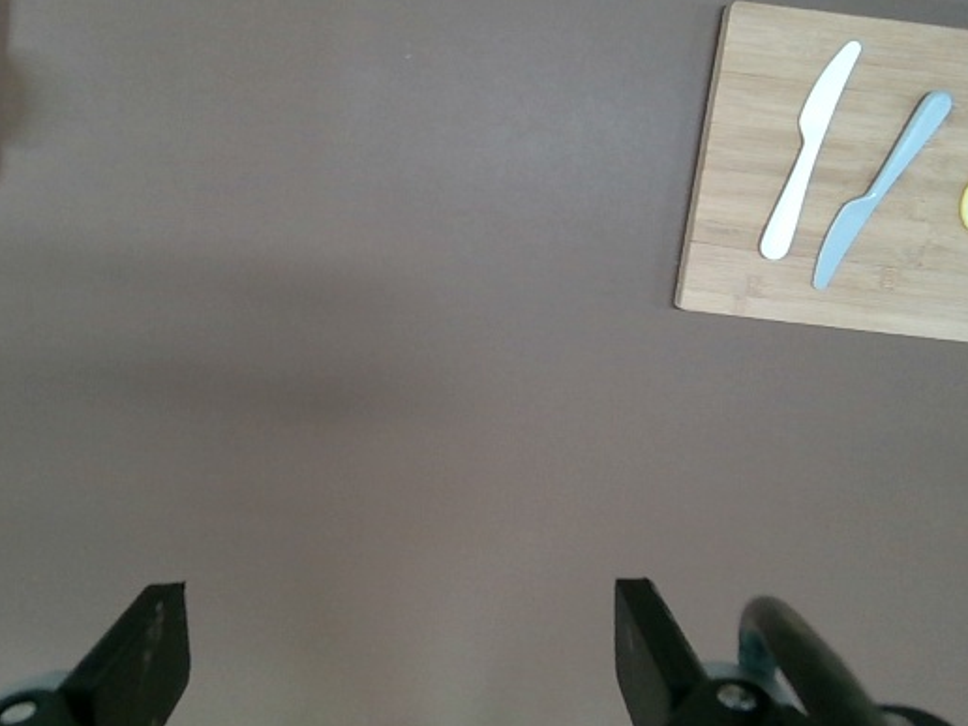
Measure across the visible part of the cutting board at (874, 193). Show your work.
Physical span ≈ 24.3 cm
Endpoints: (859, 329), (894, 22)
Span in the image = sqrt((894 - 859)^2 + (329 - 22)^2) = 309 px
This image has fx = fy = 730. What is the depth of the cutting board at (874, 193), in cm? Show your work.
Distance = focal length * physical span / span in the image = 730 * 24.3 / 309 = 57.4 cm
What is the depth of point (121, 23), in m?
0.56
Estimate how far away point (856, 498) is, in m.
0.64
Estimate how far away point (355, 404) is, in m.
0.62
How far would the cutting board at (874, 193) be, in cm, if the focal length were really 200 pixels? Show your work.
Distance = focal length * physical span / span in the image = 200 * 24.3 / 309 = 15.7 cm
